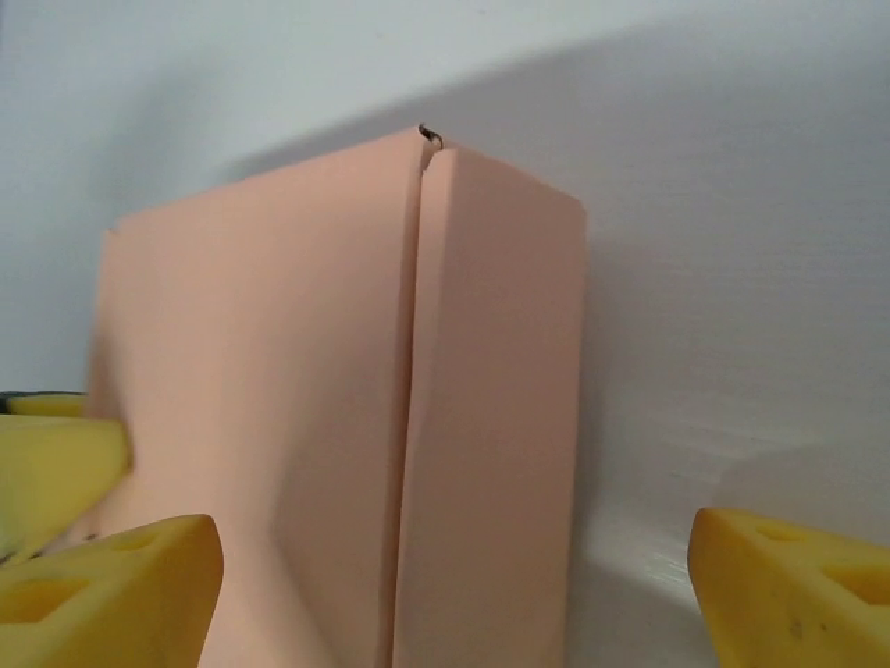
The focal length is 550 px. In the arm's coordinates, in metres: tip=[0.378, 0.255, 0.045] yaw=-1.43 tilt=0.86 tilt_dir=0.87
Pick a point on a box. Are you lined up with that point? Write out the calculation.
Box: pixel (333, 418)
Going straight down, the gripper lands at: (454, 538)
Error right in the image: about -0.010 m
Error up in the image: about 0.021 m
Image right, in the arm's axes = (cos(yaw), sin(yaw)) = (cos(-1.43), sin(-1.43)) = (0.140, -0.990)
Image up, in the arm's axes = (-sin(yaw), cos(yaw)) = (0.990, 0.140)
Move = error right * image right + error up * image up = -0.010 * (0.140, -0.990) + 0.021 * (0.990, 0.140) = (0.019, 0.013) m
New position = tip + move = (0.378, 0.255) + (0.019, 0.013) = (0.397, 0.268) m
Length of the move = sqrt(0.019^2 + 0.013^2) = 0.023 m
Lined up (within 0.02 m)? 0.023 >= 0.02, so no
